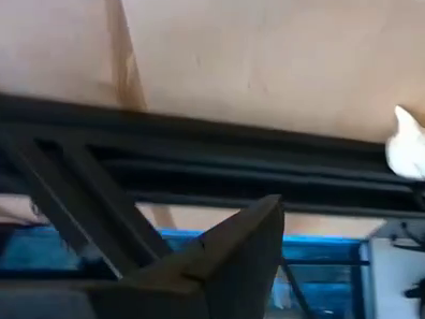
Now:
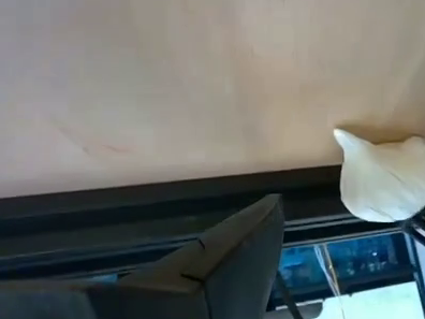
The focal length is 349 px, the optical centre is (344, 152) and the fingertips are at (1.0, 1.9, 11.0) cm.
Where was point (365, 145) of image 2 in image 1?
[414, 121]
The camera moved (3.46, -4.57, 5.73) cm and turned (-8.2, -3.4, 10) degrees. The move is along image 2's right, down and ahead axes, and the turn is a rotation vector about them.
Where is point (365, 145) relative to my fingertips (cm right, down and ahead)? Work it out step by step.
Match in image 1: (414, 121)
Lens distortion: small
Without the rotation = (414, 121) rotated by (8.2, 3.4, -10) degrees = (427, 55)
Shift in y = 55 - 145 = -90 px
Pixels from centre = 55 - 152 = -97 px
Depth = (focal length * move down - pixels from centre * move ahead) / shift = (349 * (-4.57) - (-97) * 5.73) / (-90) = (-1594.93 - (-555.81)) / (-90) = -1039.12 / (-90) = 11.5 cm
Right of the camera = (x - centre x) * depth / focal length = (365 - 344) * 11.5 / 349 = 0.7 cm
Down from the camera = (y - centre y) * depth / focal length = (145 - 152) * 11.5 / 349 = -0.2 cm
From the fingertips = (right, down, depth) - fingertips = (0.7, -0.2, 11.5) - (1.0, 1.9, 11.0) = (-0.3, -2.1, 0.5) cm
Would closing now pinch that exact spot? no
